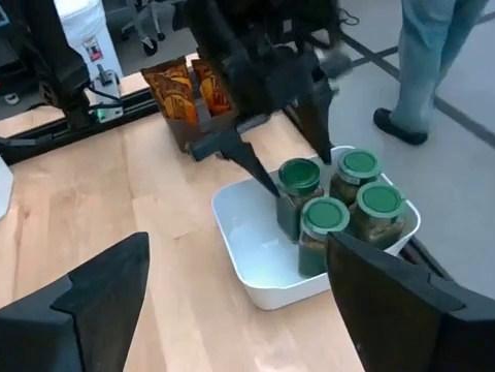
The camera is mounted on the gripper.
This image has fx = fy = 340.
<question>Starting from the centre of the picture, which direction leads toward the green-lidded jar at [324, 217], right or left? Format: JSON</question>
<answer>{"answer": "right"}</answer>
<question>After spinning the image a full circle, would the lid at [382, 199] lie left or right of centre? Format: JSON</question>
<answer>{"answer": "right"}</answer>
<question>If the gripper must avoid moving toward the green-lidded jar, should it shift right or left in the camera image? Format: JSON</question>
<answer>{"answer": "left"}</answer>
